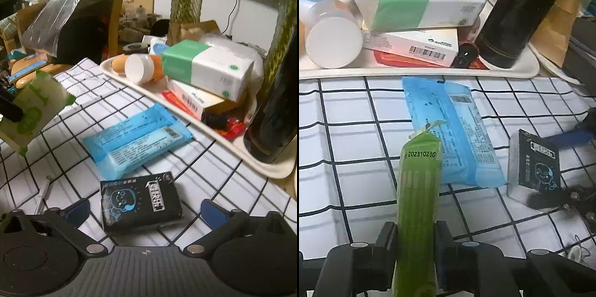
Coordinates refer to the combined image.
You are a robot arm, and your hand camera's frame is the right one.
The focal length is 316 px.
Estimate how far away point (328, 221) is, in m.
0.218
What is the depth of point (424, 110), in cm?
29.4
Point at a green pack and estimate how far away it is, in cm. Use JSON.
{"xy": [418, 214], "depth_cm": 13.8}
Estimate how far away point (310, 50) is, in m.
0.264
